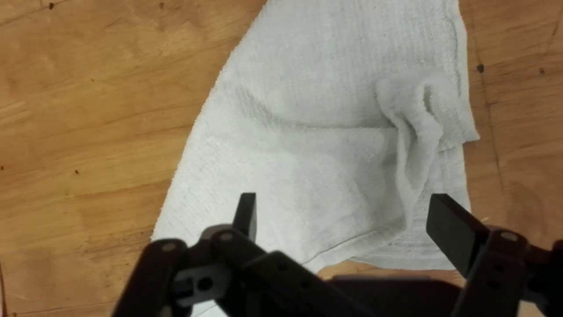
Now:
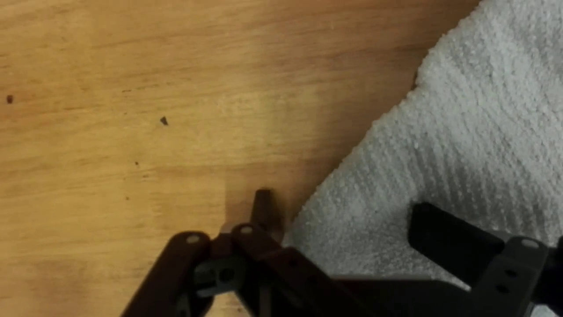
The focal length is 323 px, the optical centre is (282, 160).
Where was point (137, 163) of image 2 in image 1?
[67, 194]
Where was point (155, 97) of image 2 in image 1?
[70, 160]
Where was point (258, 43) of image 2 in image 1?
[113, 130]
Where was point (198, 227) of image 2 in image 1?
[100, 224]
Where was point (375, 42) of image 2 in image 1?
[164, 126]
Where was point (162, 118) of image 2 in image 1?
[75, 170]
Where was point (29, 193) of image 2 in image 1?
[16, 215]
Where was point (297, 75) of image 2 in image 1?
[133, 144]
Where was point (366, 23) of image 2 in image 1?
[159, 117]
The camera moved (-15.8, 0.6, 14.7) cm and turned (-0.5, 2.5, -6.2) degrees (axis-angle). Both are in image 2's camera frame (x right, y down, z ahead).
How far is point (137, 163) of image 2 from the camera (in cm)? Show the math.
Match in image 1: (67, 194)
Lens distortion: small
Corrected for the turn = (67, 194) rotated by (0.5, -2.5, 6.2) degrees = (44, 167)
Parallax in x = 44 - 137 = -93 px
Pixels from centre = 44 - 282 = -238 px
Depth = (focal length · move right - pixels from centre · move ahead) / parallax = (323 · (-15.8) - (-238) · 14.7) / (-93) = (-5103.4 - (-3498.6)) / (-93) = -1604.8 / (-93) = 17.3 cm
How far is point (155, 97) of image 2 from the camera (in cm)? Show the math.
Match in image 1: (70, 160)
Lens distortion: small
Corrected for the turn = (70, 160) rotated by (0.5, -2.5, 6.2) degrees = (51, 133)
Parallax in x = 51 - 155 = -104 px
Pixels from centre = 51 - 282 = -231 px
Depth = (focal length · move right - pixels from centre · move ahead) / parallax = (323 · (-15.8) - (-231) · 14.7) / (-104) = (-5103.4 - (-3395.7)) / (-104) = -1707.7 / (-104) = 16.4 cm
